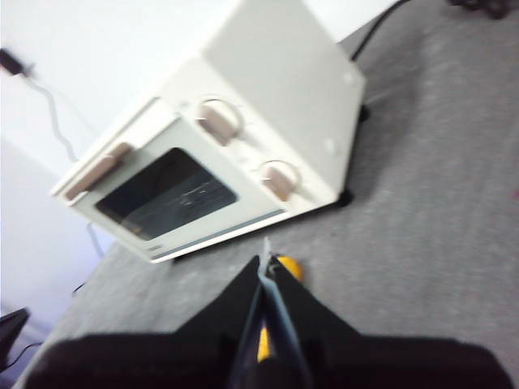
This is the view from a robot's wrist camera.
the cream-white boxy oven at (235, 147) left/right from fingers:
2.6 centimeters left
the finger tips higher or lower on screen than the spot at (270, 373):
higher
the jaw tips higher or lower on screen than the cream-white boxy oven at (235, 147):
lower
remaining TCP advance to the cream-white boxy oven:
19.5 centimeters
